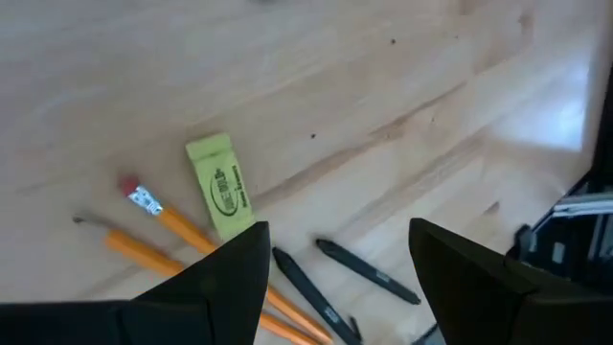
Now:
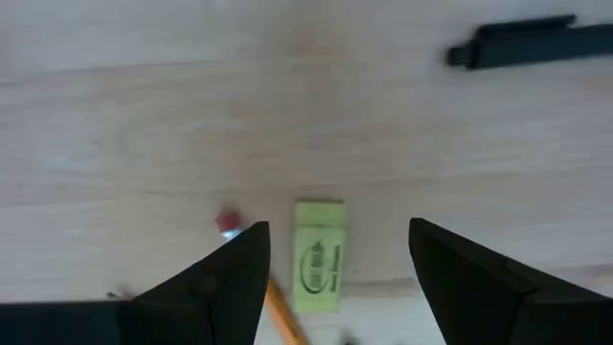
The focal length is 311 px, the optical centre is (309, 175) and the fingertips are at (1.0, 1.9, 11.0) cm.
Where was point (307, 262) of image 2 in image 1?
[216, 189]
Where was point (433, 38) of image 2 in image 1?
out of view
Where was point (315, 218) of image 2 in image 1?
[207, 150]
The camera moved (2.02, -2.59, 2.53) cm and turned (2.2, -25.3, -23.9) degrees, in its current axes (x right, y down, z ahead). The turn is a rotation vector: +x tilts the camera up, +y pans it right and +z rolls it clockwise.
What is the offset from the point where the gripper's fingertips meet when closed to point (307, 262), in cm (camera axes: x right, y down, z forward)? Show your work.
In image 1: (216, 189)
Lens distortion: small
Without the rotation = (216, 189) rotated by (-2.2, 25.3, 23.9) degrees = (352, 191)
Shift in y = 191 - 262 = -71 px
Pixels from centre = 191 - 175 = 16 px
Depth = (focal length * move down - pixels from centre * move ahead) / shift = (311 * (-2.59) - 16 * 2.53) / (-71) = (-805.49 - 40.48) / (-71) = -845.97 / (-71) = 11.9 cm
Right of the camera = (x - centre x) * depth / focal length = (307 - 309) * 11.9 / 311 = -0.1 cm
Down from the camera = (y - centre y) * depth / focal length = (262 - 175) * 11.9 / 311 = 3.3 cm
From the fingertips = (right, down, depth) - fingertips = (-0.1, 3.3, 11.9) - (1.0, 1.9, 11.0) = (-1.1, 1.4, 0.9) cm
Between the fingers? maybe
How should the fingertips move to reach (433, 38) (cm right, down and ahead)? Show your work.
In image 1: out of view, so can't triangulate
Depth by eye ≈ 9.6 cm
Right of the camera = (x - centre x) * depth / focal length = (433 - 309) * 9.6 / 311 = 3.8 cm
Down from the camera = (y - centre y) * depth / focal length = (38 - 175) * 9.6 / 311 = -4.2 cm
From the fingertips = (right, down, depth) - fingertips = (3.8, -4.2, 9.6) - (1.0, 1.9, 11.0) = (2.8, -6.1, -1.4) cm
Between the fingers? no
